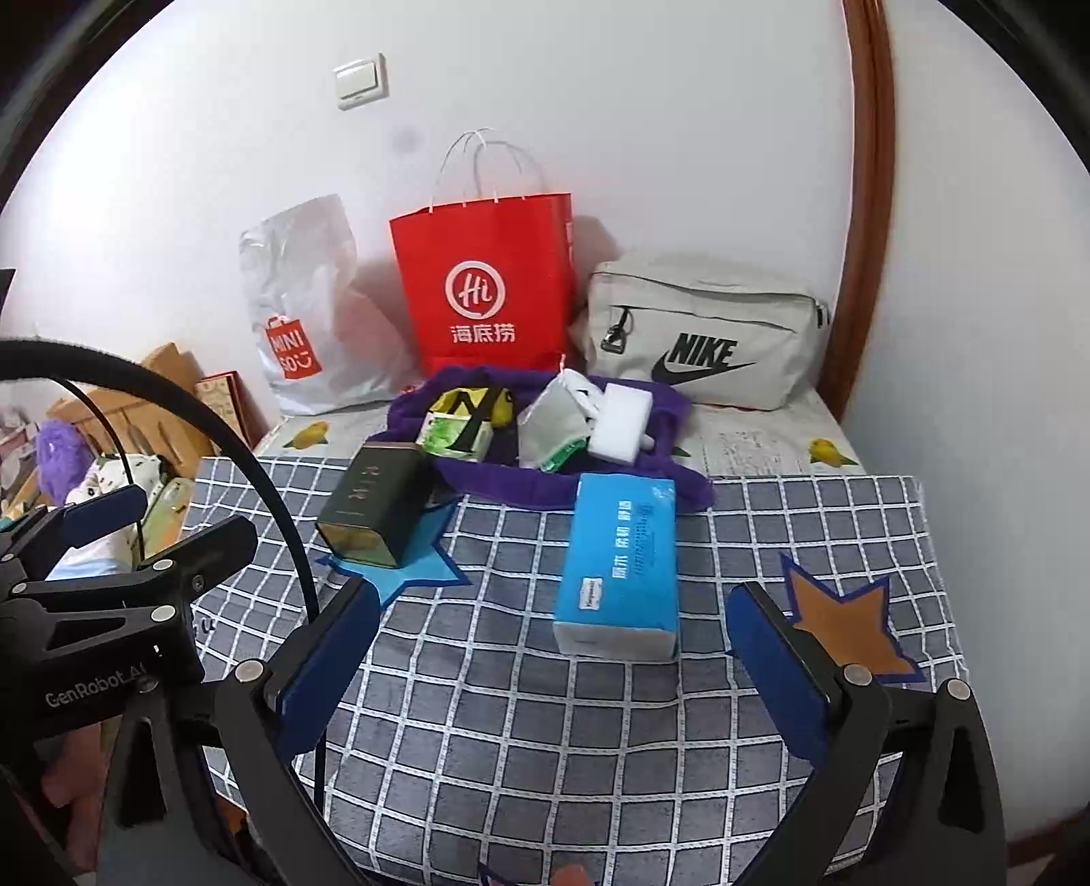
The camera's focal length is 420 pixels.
1. I want to know how far the blue tissue pack is from the camera. Give it in inches. Roughly is fine.
12 in
2. What width must the gripper clear to close on the white sponge (inches)? Roughly is fine.
2 in
3. Estimate the distance from the camera to the white sponge. Give it in inches. Roughly is fine.
17 in
4. distance from the purple towel at pixel x=564, y=482 to the dark green tin at pixel x=373, y=503 (inches)? Roughly is fine.
7 in
